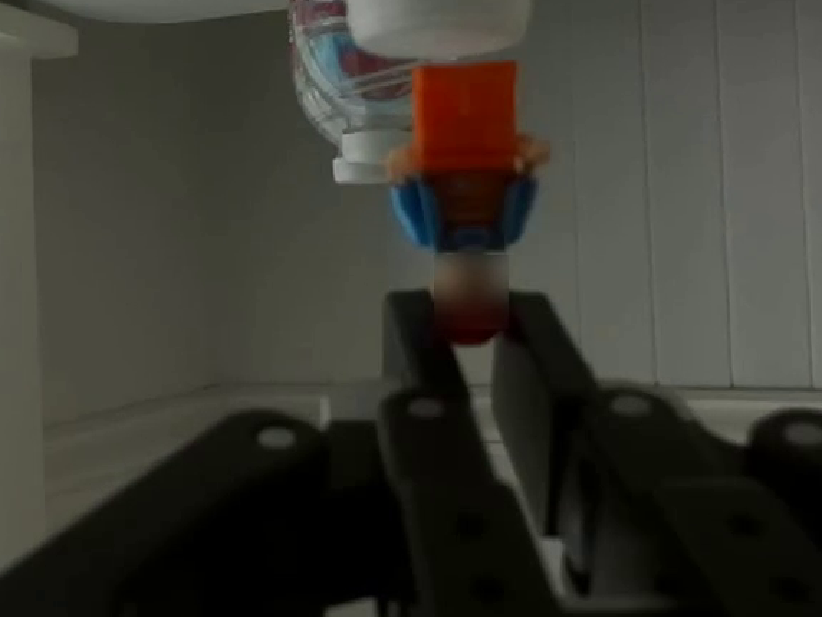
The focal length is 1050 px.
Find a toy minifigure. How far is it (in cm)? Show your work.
Position in the image: (463, 168)
Edge pixels: (432, 298), (493, 62)
Size in the image = √((493 - 432)² + (298 - 62)²) = 244 px
Actual size ≈ 3.6 cm
Distance from the camera = focal length · actual size / size in the image = 1050 · 3.6 / 244 = 15.5 cm
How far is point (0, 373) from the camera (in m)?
0.90
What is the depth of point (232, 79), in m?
1.33
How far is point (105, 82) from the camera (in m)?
1.16
